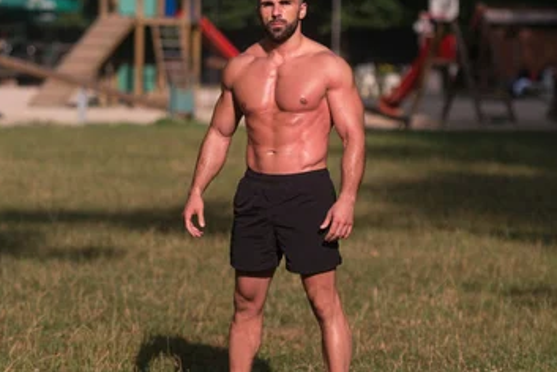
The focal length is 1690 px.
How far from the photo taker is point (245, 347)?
7.68 meters

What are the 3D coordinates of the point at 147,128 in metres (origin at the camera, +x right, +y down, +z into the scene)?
(-2.39, -1.05, 30.82)

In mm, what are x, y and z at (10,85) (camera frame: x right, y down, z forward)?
(-8984, -3356, 56526)

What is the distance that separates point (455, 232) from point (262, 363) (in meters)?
6.41

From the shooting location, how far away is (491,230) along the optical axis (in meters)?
15.7

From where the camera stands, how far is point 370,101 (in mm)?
44931

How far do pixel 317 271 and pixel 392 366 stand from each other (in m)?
1.94

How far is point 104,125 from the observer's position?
31.4m

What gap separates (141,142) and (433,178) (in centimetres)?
696

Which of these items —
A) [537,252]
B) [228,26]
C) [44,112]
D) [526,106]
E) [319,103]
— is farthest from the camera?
[228,26]

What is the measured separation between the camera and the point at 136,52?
41.3m

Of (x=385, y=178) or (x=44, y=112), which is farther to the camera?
(x=44, y=112)

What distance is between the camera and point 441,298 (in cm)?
1152

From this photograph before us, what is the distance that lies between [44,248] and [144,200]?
413 centimetres

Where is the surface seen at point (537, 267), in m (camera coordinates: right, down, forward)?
(2.03, 0.64, 13.29)

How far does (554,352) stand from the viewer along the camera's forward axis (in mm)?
9738

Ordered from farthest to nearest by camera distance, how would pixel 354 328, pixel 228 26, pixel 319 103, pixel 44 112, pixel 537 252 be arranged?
pixel 228 26 > pixel 44 112 > pixel 537 252 > pixel 354 328 > pixel 319 103

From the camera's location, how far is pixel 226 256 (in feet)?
44.9

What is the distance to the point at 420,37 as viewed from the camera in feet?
211

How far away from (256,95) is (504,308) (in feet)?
13.9

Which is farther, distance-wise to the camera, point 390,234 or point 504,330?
point 390,234

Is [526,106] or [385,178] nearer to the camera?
[385,178]

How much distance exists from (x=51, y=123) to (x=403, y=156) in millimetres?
8952
